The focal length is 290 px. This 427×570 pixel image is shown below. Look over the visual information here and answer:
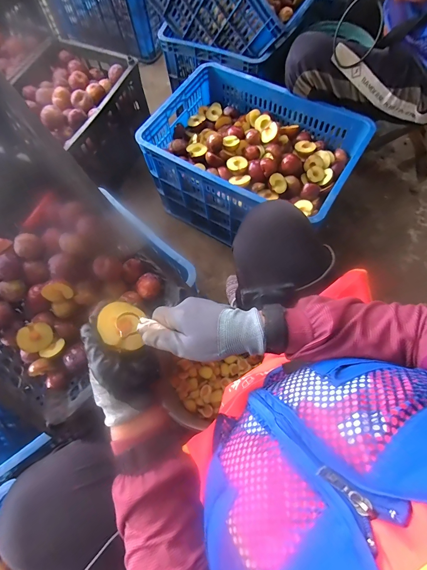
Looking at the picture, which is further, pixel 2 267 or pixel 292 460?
pixel 2 267

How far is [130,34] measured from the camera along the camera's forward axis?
128.5 cm

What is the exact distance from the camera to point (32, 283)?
2.007ft

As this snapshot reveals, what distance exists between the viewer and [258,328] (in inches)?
12.85

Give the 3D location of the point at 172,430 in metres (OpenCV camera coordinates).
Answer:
(-0.088, 0.309, 0.626)

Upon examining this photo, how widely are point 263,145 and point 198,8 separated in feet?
1.461

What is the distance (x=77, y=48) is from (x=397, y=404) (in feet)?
4.279

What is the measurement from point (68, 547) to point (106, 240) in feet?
1.650

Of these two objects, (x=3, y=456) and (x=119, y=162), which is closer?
(x=3, y=456)

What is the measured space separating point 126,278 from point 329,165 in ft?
2.083

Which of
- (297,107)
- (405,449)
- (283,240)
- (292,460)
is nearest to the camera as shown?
(405,449)

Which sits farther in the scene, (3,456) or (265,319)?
(3,456)

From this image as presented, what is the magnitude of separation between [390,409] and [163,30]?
1.221 meters

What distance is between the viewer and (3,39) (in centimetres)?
107.3

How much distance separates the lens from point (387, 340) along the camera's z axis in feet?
1.016

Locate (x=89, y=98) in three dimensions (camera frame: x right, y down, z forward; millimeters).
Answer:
(-384, -575, 908)

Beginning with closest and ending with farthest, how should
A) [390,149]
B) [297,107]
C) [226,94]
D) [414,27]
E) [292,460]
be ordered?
1. [292,460]
2. [414,27]
3. [297,107]
4. [226,94]
5. [390,149]

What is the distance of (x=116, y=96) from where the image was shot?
3.077 feet

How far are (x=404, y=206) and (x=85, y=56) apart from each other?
4.096 feet

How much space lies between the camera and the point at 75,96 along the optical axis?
89.2cm

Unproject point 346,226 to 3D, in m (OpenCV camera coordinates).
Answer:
(0.442, -0.194, 0.980)

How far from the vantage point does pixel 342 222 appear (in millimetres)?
982

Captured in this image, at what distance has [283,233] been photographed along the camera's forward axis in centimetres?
48.7
